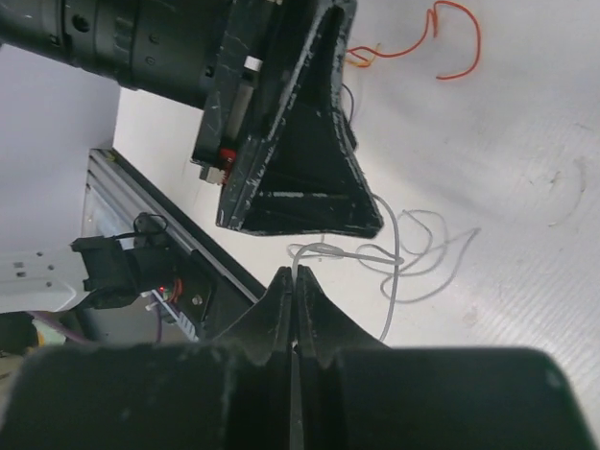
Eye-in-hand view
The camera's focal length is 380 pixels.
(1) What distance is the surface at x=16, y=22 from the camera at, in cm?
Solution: 14.1 centimetres
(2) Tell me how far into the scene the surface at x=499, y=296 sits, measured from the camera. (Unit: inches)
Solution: 10.8 inches
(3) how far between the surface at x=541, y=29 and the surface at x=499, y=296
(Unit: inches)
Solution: 7.2 inches
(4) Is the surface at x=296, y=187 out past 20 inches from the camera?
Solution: No
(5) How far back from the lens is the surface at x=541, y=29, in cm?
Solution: 24.2 centimetres
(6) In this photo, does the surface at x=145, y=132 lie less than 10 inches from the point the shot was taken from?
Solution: No
